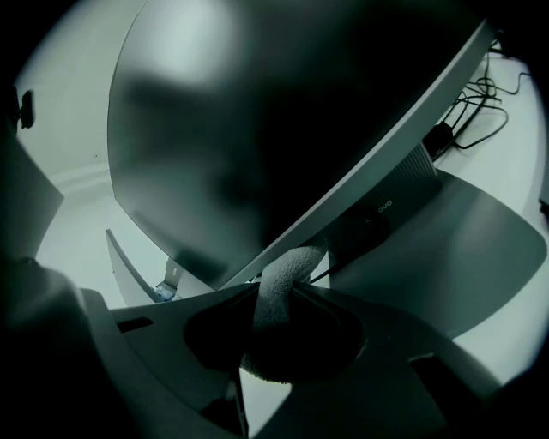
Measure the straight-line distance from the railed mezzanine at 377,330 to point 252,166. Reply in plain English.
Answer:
I don't see a railed mezzanine.
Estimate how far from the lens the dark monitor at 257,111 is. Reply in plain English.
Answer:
0.062 m, roughly.
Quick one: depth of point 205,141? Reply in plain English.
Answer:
It's roughly 0.080 m from the lens.
